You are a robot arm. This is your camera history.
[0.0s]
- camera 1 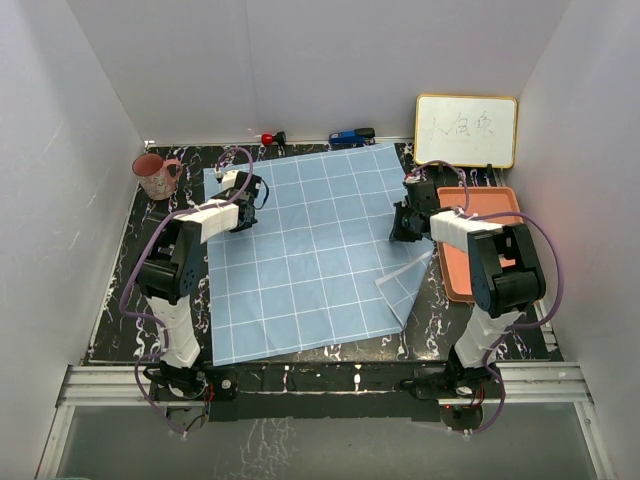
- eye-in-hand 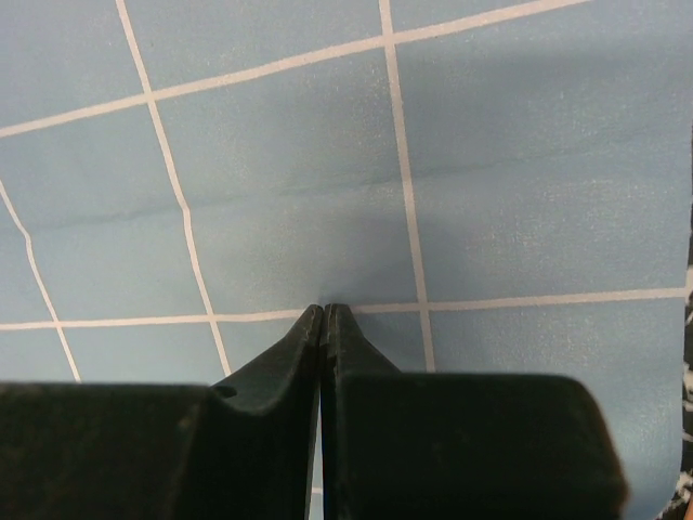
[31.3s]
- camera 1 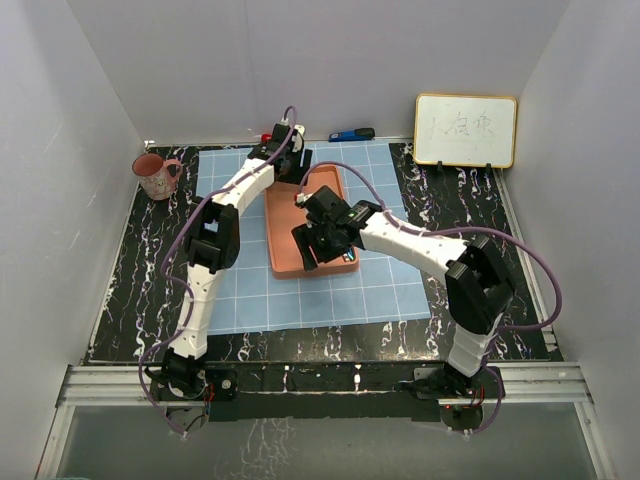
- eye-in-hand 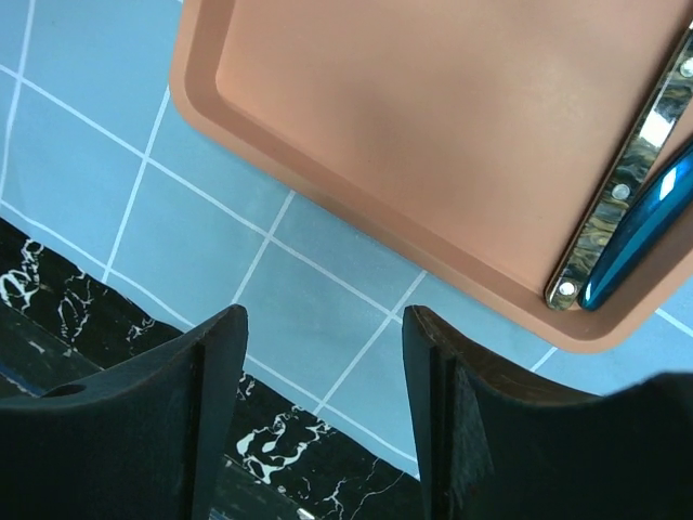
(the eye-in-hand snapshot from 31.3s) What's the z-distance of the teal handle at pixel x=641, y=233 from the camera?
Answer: 174 millimeters
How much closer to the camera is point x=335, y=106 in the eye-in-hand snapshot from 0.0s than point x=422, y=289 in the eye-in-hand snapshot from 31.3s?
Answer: 102 millimeters
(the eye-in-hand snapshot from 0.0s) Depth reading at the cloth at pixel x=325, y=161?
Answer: 134 millimeters
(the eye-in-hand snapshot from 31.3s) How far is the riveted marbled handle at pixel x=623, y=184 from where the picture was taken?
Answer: 167 millimeters
